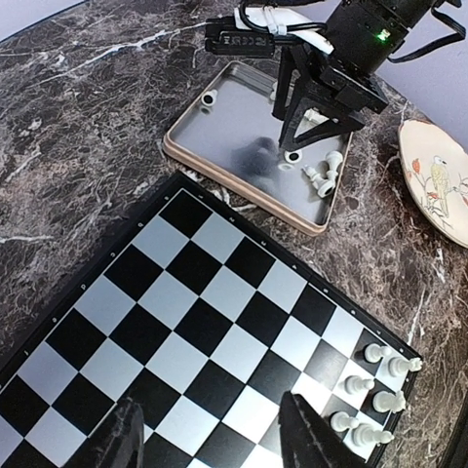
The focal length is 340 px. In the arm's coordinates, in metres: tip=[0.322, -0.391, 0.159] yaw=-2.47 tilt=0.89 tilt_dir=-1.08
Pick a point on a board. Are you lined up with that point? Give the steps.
Board: pixel (194, 319)
Going straight down, the gripper lands at: (170, 399)
Gap right in the picture ~ 0.016 m
Gap up in the picture ~ 0.057 m
Picture right, in the arm's axes = (cos(yaw), sin(yaw)) = (cos(-2.47), sin(-2.47)) = (-0.783, -0.622)
Picture up, in the arm's axes = (-sin(yaw), cos(yaw)) = (0.622, -0.783)
Move = gap right * picture right + gap up * picture up = 0.016 * (-0.783, -0.622) + 0.057 * (0.622, -0.783) = (0.023, -0.055) m
New position = tip + move = (0.322, -0.391) + (0.023, -0.055) = (0.345, -0.446) m
Distance to move = sqrt(0.023**2 + (-0.055)**2) = 0.060 m
Lined up (within 0.02 m)? 0.060 >= 0.02, so no
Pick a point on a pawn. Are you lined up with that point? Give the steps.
Pawn: pixel (375, 353)
Going straight down, the gripper lands at: (170, 399)
Gap right in the picture ~ 0.163 m
Gap up in the picture ~ 0.024 m
Picture right, in the arm's axes = (cos(yaw), sin(yaw)) = (cos(-2.47), sin(-2.47)) = (-0.783, -0.622)
Picture up, in the arm's axes = (-sin(yaw), cos(yaw)) = (0.622, -0.783)
Move = gap right * picture right + gap up * picture up = 0.163 * (-0.783, -0.622) + 0.024 * (0.622, -0.783) = (-0.113, -0.120) m
New position = tip + move = (0.322, -0.391) + (-0.113, -0.120) = (0.209, -0.511) m
Distance to move = sqrt((-0.113)**2 + (-0.120)**2) = 0.165 m
Lined up (within 0.02 m)? 0.165 >= 0.02, so no
